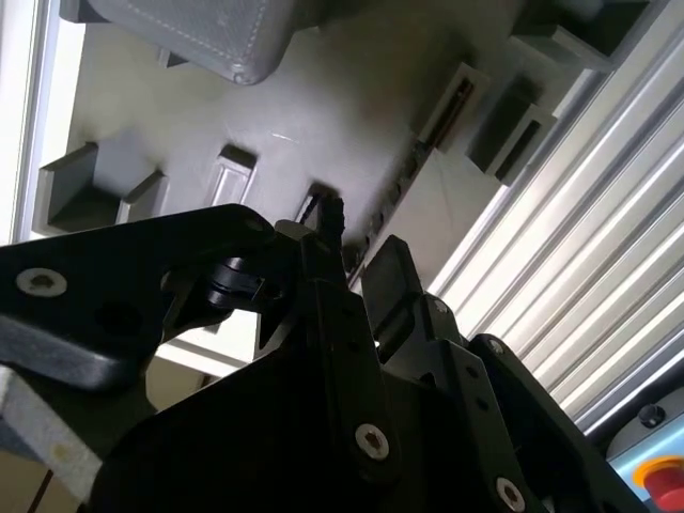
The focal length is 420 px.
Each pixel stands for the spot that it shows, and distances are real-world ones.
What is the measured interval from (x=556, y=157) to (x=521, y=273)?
72 millimetres

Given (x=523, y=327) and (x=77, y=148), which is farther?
(x=523, y=327)

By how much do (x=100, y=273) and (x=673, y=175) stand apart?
0.272 meters

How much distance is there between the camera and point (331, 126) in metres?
0.202

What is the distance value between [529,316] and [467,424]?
0.726 feet

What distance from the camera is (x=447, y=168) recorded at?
213 millimetres

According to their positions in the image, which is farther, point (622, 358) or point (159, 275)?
point (622, 358)

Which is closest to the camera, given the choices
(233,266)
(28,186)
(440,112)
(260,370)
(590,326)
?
(260,370)

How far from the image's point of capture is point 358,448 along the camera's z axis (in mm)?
61

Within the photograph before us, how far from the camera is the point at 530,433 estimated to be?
0.309ft

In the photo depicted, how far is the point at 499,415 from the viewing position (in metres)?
0.083

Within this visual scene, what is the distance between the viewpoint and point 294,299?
0.096 m

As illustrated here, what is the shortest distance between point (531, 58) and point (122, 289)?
0.195 m

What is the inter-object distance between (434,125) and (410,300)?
0.315 ft

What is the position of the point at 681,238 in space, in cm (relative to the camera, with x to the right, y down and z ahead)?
(19.9, -1.0, 24.5)

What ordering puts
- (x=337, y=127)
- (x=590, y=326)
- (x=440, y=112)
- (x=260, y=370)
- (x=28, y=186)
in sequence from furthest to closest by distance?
(x=590, y=326) > (x=28, y=186) > (x=337, y=127) > (x=440, y=112) > (x=260, y=370)

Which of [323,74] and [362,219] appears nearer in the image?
[323,74]

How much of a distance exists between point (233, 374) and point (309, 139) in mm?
151

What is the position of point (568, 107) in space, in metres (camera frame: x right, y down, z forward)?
(0.112, -0.073, 0.207)

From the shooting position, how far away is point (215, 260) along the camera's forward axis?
0.305 feet

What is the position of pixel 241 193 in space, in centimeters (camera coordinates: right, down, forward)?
(-5.0, -3.1, 21.1)

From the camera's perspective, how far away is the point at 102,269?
0.240 ft

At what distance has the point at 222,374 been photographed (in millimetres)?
291
